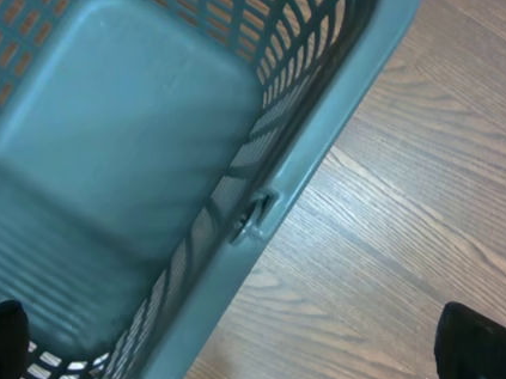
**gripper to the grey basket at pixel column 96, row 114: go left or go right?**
It's left for the grey basket at pixel column 96, row 114.

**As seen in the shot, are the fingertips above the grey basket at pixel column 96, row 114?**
No.

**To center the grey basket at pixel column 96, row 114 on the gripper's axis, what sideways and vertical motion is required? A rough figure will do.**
Shift 0.14 m left and 0.04 m down.

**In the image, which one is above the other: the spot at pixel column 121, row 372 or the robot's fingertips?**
In the image, the robot's fingertips are above the spot at pixel column 121, row 372.

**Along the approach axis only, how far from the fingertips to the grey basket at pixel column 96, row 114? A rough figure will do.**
It's 0.34 m.

